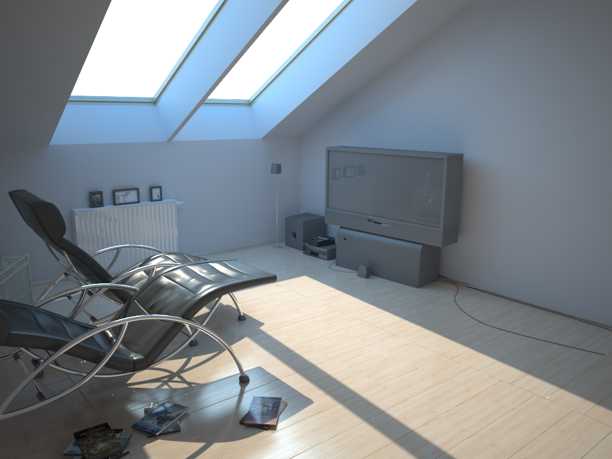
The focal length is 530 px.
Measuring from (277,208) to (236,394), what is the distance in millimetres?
4334

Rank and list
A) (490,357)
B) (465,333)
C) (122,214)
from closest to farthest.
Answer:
(490,357) < (465,333) < (122,214)

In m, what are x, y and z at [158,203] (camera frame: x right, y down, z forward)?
(-1.77, -0.31, 6.36)

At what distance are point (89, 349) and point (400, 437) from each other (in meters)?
1.87

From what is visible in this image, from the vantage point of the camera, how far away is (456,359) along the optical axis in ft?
13.4

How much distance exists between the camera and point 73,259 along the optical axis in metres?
4.01

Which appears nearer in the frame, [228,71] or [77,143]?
[228,71]

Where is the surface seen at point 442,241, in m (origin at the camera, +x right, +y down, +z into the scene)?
(1.41, 0.12, 5.48)

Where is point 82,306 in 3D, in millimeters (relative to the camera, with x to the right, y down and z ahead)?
(-1648, 565, 3902)

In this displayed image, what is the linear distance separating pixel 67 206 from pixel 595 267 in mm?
5353

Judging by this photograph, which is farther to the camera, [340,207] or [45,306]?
[340,207]

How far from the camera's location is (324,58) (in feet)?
20.0

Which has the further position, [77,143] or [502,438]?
[77,143]

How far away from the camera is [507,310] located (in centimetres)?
511

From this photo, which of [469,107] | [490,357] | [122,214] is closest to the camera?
[490,357]

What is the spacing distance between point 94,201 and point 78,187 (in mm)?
225

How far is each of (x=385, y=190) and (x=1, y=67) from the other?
3817 millimetres

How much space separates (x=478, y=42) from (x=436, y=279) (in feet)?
8.33

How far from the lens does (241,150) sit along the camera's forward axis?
711 cm

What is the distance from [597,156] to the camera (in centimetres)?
458

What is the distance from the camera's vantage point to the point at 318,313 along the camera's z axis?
5.01 m

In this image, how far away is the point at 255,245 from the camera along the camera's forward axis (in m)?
7.52

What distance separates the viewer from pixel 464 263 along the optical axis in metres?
5.80
